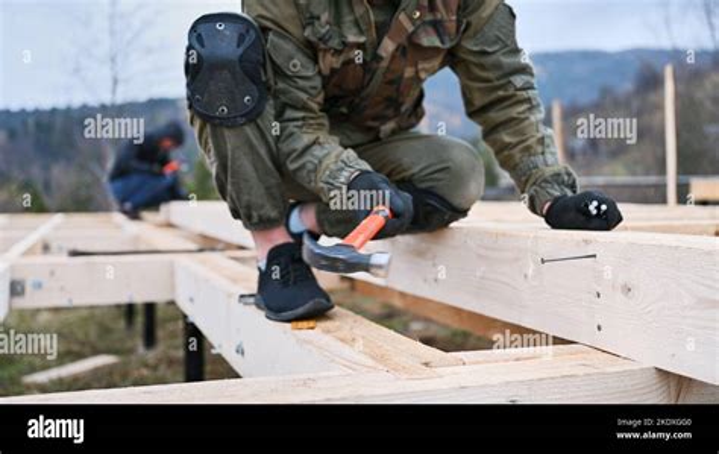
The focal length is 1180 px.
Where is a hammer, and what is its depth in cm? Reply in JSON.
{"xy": [351, 249], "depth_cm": 171.0}
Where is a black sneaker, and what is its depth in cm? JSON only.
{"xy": [290, 287], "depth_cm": 201.3}
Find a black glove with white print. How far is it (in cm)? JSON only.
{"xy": [583, 213], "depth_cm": 196.2}
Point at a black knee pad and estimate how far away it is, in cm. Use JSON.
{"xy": [226, 69], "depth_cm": 195.8}
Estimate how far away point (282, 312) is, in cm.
199.1
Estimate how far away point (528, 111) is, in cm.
217.3
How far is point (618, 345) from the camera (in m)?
1.715
